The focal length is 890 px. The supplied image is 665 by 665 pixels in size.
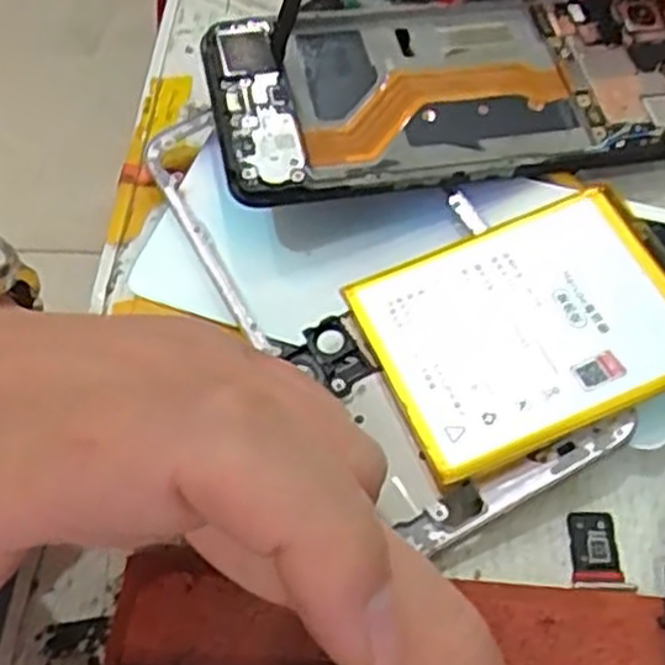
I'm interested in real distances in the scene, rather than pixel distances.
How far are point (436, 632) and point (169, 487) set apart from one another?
5.0 cm

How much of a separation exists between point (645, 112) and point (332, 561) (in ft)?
0.65

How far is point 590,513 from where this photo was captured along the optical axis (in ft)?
0.70

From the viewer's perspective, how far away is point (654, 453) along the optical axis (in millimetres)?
218

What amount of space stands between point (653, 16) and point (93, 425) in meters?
0.24

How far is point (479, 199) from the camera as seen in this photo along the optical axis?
0.827 ft

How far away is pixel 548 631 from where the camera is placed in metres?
0.17

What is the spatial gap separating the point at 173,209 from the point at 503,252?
10.3 cm

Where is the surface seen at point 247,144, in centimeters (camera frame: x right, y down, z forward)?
(-2.4, -5.2, 24.8)

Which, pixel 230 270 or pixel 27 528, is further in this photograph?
pixel 230 270

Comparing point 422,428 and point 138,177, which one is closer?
point 422,428

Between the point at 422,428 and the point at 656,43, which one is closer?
the point at 422,428

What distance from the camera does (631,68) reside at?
0.914 feet

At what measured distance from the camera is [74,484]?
134 millimetres

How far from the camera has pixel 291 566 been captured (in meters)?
0.12

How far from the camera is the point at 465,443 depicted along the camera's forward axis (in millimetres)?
208

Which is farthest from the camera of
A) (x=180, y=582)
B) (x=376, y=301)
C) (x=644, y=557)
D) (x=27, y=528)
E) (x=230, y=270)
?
(x=230, y=270)

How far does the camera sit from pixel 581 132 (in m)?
0.26

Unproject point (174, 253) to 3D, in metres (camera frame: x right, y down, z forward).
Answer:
(-0.048, -0.024, 0.269)

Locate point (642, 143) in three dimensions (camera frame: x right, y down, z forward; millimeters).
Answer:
(91, -55, 262)

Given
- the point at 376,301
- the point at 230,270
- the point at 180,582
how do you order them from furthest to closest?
the point at 230,270
the point at 376,301
the point at 180,582

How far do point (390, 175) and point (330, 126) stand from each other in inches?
0.95

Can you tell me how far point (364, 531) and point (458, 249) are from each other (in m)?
0.12
